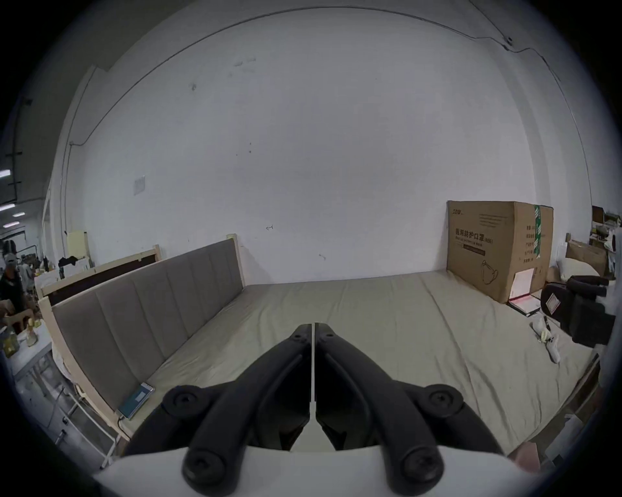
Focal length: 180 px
Query: the camera and point (240, 113) more than 230 cm apart?
Result: No
Query: the camera and point (290, 179) more than 200 cm apart?
Result: No
Query: the camera and point (229, 153) more than 74 cm apart?
Result: Yes
Query: the camera and point (305, 277) more than 54 cm apart?
Result: Yes
